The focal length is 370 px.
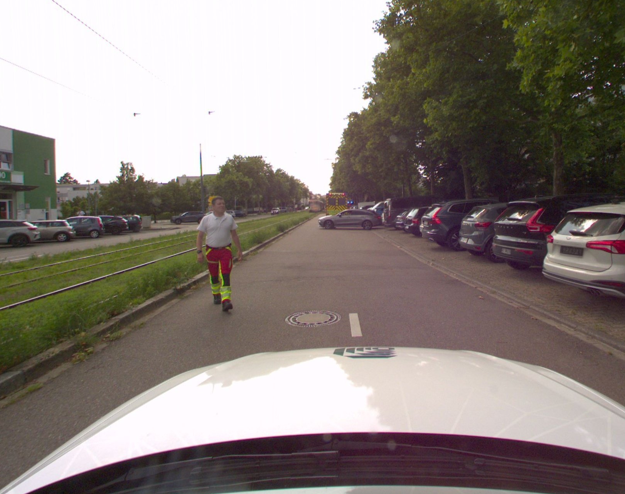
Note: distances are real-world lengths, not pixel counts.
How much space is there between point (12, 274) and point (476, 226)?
12.0 metres

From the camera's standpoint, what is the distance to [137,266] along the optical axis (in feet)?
35.3

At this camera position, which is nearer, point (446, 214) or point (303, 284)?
point (303, 284)

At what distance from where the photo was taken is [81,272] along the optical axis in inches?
421

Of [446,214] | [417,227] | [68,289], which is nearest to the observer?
[68,289]

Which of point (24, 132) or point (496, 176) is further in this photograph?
point (24, 132)

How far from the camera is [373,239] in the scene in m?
17.7

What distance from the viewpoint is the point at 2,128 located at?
3572cm

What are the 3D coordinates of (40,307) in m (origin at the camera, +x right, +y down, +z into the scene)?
(-4.38, 0.93, 6.91)

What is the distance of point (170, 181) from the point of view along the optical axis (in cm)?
6378

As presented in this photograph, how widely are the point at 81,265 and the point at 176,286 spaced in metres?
6.56

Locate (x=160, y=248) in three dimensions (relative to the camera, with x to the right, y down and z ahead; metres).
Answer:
(-5.92, 0.01, 15.89)

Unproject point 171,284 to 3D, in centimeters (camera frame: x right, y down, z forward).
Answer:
(-255, 65, 747)

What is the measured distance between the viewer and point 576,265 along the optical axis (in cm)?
489

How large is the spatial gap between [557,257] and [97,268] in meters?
11.3

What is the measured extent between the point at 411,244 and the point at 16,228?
21.7 m

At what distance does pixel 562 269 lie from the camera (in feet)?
16.6

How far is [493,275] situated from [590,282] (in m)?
3.17

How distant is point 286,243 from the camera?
54.6 ft

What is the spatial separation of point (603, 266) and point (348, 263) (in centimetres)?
644

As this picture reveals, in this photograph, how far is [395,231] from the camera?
22.8 meters

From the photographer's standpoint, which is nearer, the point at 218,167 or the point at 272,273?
the point at 272,273

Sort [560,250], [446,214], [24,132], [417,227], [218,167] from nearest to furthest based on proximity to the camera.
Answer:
[560,250], [446,214], [417,227], [24,132], [218,167]
